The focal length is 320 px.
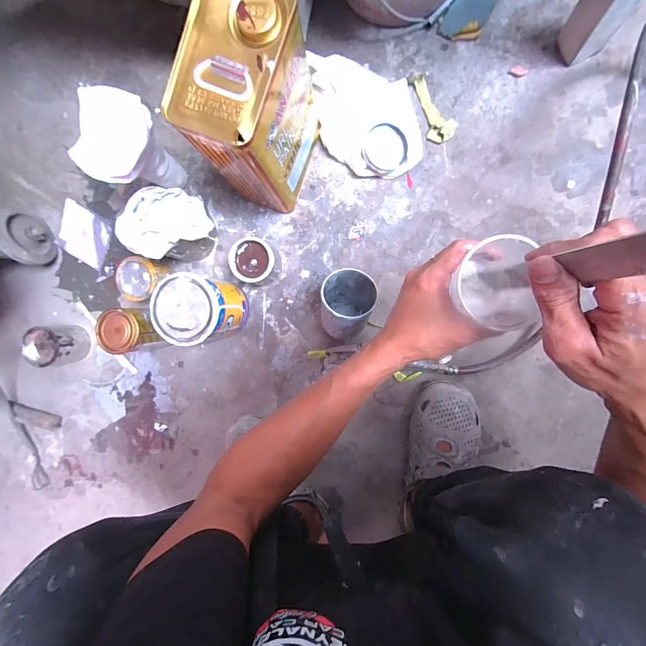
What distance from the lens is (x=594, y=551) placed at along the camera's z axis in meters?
0.175

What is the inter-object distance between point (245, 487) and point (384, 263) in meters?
0.419

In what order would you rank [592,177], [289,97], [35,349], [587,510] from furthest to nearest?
[35,349] > [592,177] > [289,97] > [587,510]

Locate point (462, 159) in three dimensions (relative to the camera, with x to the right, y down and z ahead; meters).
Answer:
(0.236, -0.277, 0.549)

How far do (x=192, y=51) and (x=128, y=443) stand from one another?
665 millimetres

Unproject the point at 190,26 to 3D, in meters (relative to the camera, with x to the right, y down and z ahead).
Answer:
(-0.140, -0.311, 0.340)

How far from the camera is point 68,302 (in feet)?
2.165

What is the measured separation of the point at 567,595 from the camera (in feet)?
0.545

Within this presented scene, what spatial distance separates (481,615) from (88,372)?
29.24 inches

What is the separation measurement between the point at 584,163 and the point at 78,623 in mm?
811

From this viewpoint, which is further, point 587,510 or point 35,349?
point 35,349

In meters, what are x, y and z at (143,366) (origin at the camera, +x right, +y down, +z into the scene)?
(-0.357, 0.086, 0.644)

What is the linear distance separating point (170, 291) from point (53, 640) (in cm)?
37.5

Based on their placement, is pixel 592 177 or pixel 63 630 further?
pixel 592 177

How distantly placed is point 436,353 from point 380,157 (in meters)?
0.387

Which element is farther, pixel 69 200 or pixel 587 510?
pixel 69 200

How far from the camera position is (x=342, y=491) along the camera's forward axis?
1.961ft

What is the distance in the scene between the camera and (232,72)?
338 millimetres

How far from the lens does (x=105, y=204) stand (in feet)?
2.087

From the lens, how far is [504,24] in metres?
0.537

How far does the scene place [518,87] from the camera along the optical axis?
53.8cm

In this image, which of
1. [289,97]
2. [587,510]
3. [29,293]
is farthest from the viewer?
[29,293]

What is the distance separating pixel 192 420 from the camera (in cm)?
63.2
